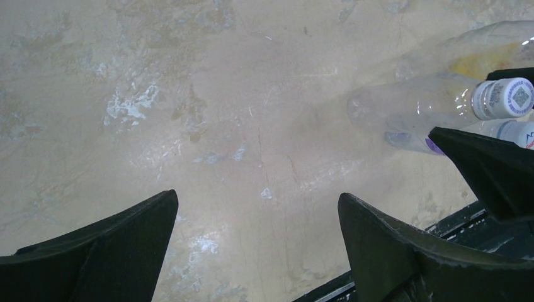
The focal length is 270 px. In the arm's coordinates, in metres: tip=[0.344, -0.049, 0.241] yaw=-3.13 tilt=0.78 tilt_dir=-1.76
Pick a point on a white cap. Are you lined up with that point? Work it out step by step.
White cap: pixel (503, 97)
Where the gripper would land if lowered straight down: (232, 156)
Gap right in the picture ≈ 0.186 m
Gap up in the picture ≈ 0.063 m
Picture right, in the arm's axes = (cos(yaw), sin(yaw)) = (cos(-3.13), sin(-3.13)) = (-1.000, -0.012)
Picture up, in the arm's axes = (-sin(yaw), cos(yaw)) = (0.012, -1.000)
Move = gap right × picture right + gap up × picture up = 0.186 × (-1.000, -0.012) + 0.063 × (0.012, -1.000) = (-0.185, -0.065) m
New position = tip + move = (0.344, -0.049) + (-0.185, -0.065) = (0.159, -0.114) m
Length of the move = √((-0.185)² + (-0.065)²) = 0.196 m
Lined up (within 0.02 m)? 0.196 ≥ 0.02, so no
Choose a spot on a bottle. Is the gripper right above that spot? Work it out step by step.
Bottle: pixel (444, 100)
Where the gripper would land if lowered straight down: (232, 156)
Gap right in the picture ≈ 0.186 m
Gap up in the picture ≈ 0.066 m
Picture right, in the arm's axes = (cos(yaw), sin(yaw)) = (cos(-3.13), sin(-3.13)) = (-1.000, -0.012)
Picture up, in the arm's axes = (-sin(yaw), cos(yaw)) = (0.012, -1.000)
Move = gap right × picture right + gap up × picture up = 0.186 × (-1.000, -0.012) + 0.066 × (0.012, -1.000) = (-0.185, -0.068) m
New position = tip + move = (0.344, -0.049) + (-0.185, -0.068) = (0.159, -0.117) m
Length of the move = √((-0.185)² + (-0.068)²) = 0.197 m
Lined up (within 0.02 m)? 0.197 ≥ 0.02, so no
